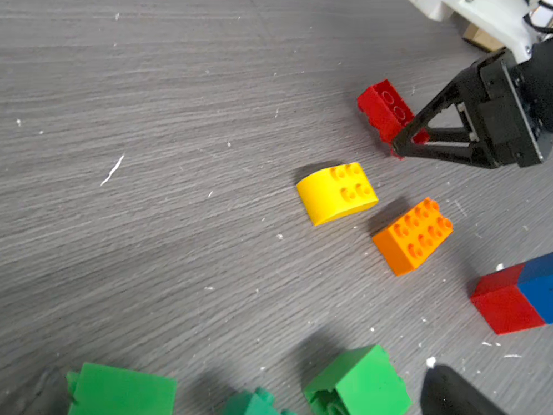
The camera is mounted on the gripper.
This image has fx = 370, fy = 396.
Tell me the distance from the viewpoint to the green bricks at (360, 395). [inches]

7.8

So how far away from us is point (117, 393) in this picture? [inches]

5.6

Could you tell me how far apart the green bricks at (360, 395) and point (117, 393) really are? [inches]

4.6

Give me the depth of point (28, 407). [inches]

3.1

Distance of point (334, 82) from the lens? [inches]

14.2

distance camera point (103, 147)
[inches]

8.4

Depth estimate for point (154, 359), please. [inches]

7.2

